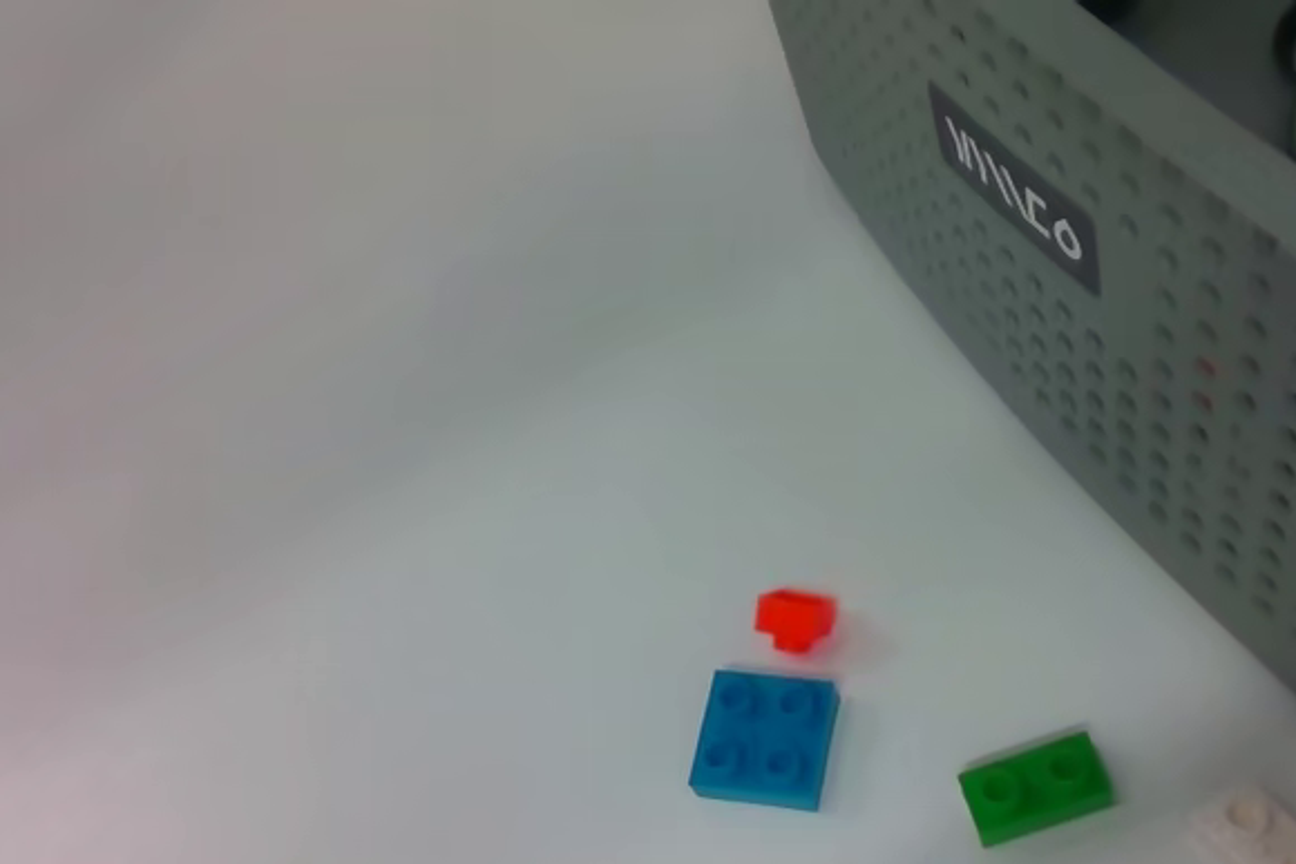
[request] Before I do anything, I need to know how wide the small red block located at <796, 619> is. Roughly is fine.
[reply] 19 mm.
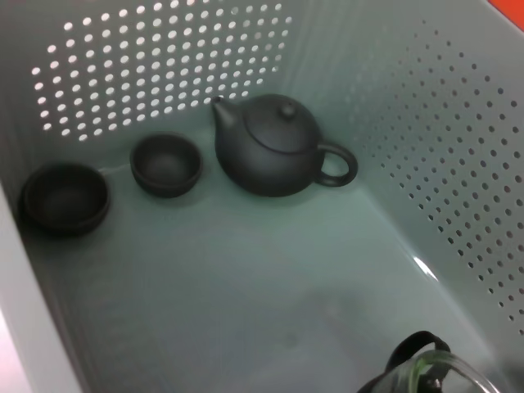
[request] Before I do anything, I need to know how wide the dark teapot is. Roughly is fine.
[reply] 83 mm.
